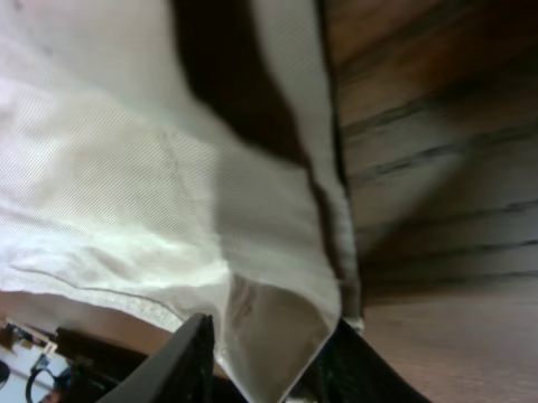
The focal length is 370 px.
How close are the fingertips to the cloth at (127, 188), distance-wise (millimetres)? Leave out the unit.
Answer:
51
